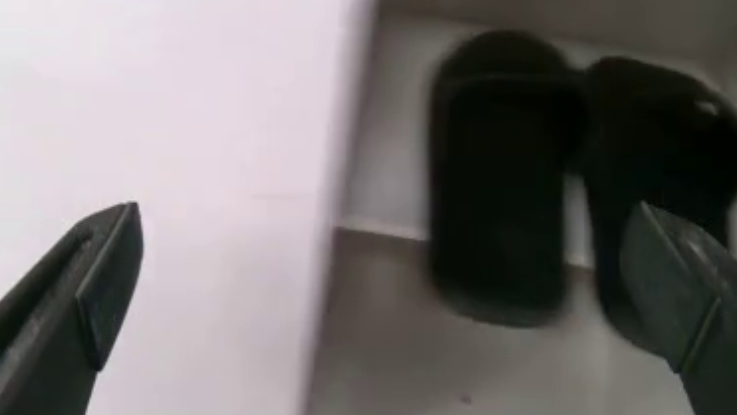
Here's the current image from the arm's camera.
(1) What is the distance between the camera and the surface at (533, 124)? Reply in plain English.
Solution: Seen from the camera, the surface at (533, 124) lies at a depth of 0.359 m.
(2) Relative to the camera, is the surface at (583, 94) nearer than the surface at (543, 14)? Write 1 for yes and 0 for no.
Solution: 1
(3) Let me check the distance from the surface at (533, 124) to the surface at (583, 94). Reply in plain English.
Solution: As the crow flies, the surface at (533, 124) to the surface at (583, 94) is 0.032 m.
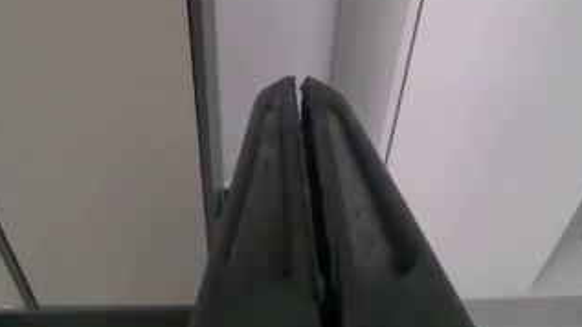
(4) What is the distance between the camera and the surface at (197, 111)? Reply in plain English.
Solution: Seen from the camera, the surface at (197, 111) lies at a depth of 0.578 m.
(5) Relative to the camera, is the surface at (41, 302) nearer than the surface at (46, 232)? Write 1 for yes and 0 for no.
Solution: 0
(6) Let me check the distance from the surface at (46, 232) to the surface at (13, 147). Reply in plain English.
Solution: As the crow flies, the surface at (46, 232) to the surface at (13, 147) is 0.139 m.
